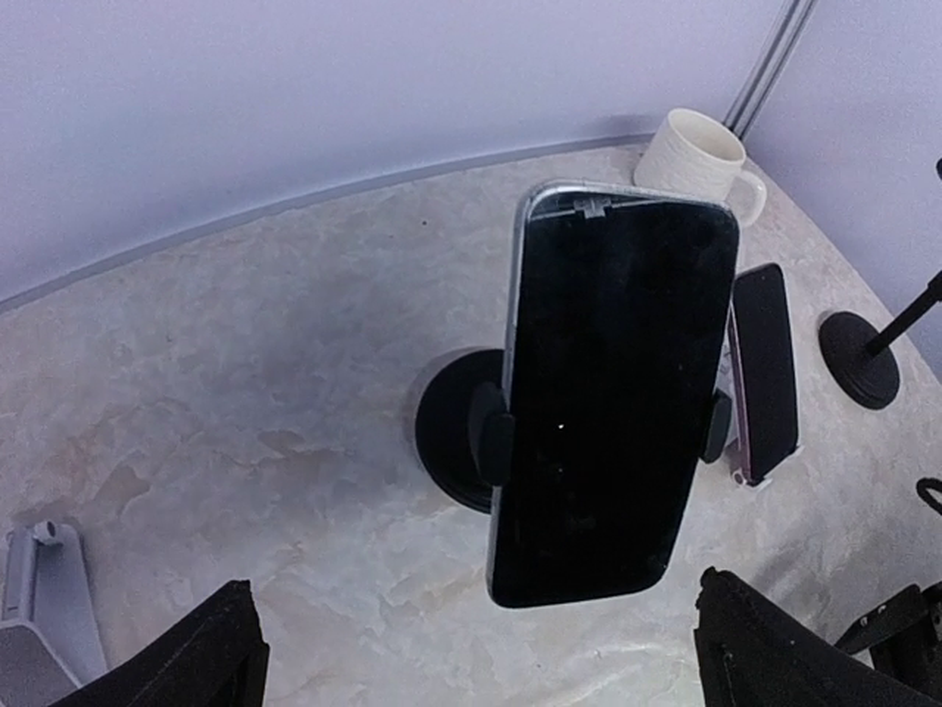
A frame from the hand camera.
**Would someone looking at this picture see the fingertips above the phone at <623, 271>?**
No.

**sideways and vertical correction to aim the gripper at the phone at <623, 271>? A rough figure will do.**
4 centimetres right and 5 centimetres up should do it.

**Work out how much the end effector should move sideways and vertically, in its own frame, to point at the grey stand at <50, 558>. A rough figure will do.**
In gripper coordinates, pointing the fingers straight at the grey stand at <50, 558> calls for a shift of 26 centimetres left and 13 centimetres down.

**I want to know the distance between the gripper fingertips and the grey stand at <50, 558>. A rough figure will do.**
31 centimetres.

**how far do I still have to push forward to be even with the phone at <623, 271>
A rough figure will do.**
7 centimetres along the approach axis.

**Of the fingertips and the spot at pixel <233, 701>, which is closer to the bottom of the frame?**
The spot at pixel <233, 701> is nearer the bottom of the frame than the fingertips.

